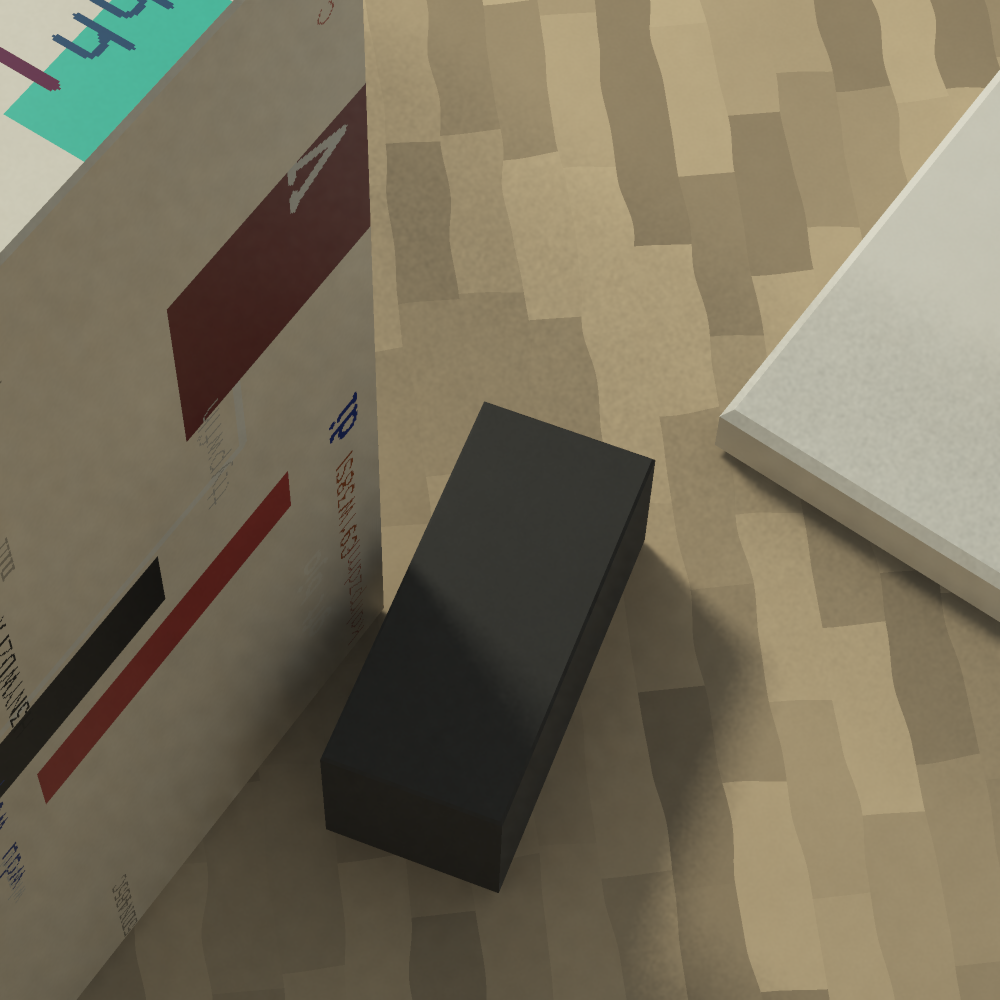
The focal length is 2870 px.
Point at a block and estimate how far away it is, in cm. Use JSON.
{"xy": [487, 647], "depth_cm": 51.4}
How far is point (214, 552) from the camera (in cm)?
45.5
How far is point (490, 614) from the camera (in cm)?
51.7
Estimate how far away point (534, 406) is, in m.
0.577
